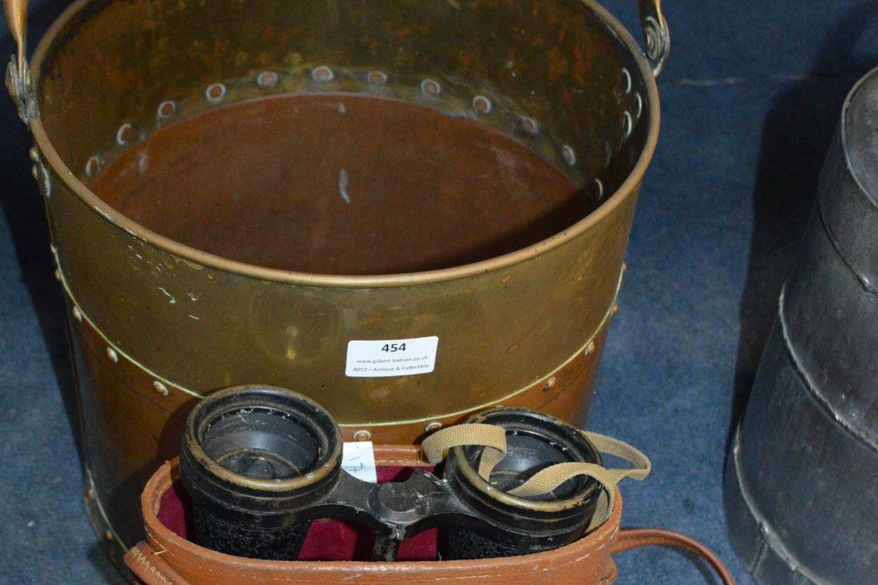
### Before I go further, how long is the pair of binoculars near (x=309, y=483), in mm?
approx. 192 mm

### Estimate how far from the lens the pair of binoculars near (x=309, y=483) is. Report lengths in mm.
approx. 889 mm

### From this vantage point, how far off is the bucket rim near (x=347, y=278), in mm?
approx. 894 mm

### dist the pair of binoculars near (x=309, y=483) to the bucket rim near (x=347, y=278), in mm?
approx. 94 mm

